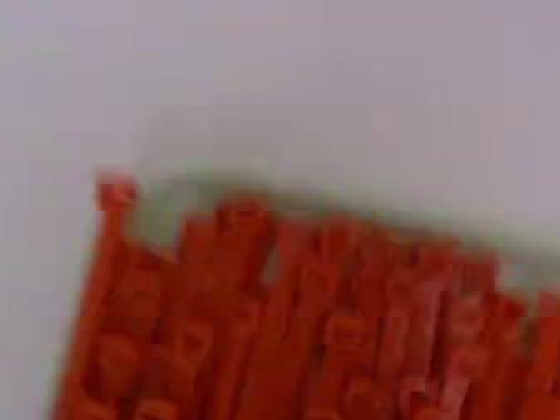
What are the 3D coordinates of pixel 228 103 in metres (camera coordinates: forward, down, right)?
(0.189, -0.030, -0.015)

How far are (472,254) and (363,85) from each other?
57 mm

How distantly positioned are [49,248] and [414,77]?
0.374 ft

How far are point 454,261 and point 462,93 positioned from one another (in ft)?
0.162

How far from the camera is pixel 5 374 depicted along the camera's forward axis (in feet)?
0.584

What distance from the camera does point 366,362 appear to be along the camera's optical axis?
16.5 cm

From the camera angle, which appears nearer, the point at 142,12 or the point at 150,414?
the point at 150,414

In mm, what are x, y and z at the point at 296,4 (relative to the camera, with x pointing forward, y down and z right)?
(194, -59, 5)

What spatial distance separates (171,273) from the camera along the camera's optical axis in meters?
0.173

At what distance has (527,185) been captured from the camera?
17.8 centimetres

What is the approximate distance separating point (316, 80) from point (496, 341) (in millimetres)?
88

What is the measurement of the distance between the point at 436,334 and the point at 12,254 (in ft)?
0.391

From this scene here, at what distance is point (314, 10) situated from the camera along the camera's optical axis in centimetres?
19.3

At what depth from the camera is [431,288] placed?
0.551 ft

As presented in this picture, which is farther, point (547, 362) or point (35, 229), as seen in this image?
point (35, 229)

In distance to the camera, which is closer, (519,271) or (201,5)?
(519,271)

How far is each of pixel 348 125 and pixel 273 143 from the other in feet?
0.071

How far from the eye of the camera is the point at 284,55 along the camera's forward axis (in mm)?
191

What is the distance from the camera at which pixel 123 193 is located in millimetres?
173

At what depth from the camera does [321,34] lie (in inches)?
7.56

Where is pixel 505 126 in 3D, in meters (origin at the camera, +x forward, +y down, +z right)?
(0.182, -0.023, 0.064)
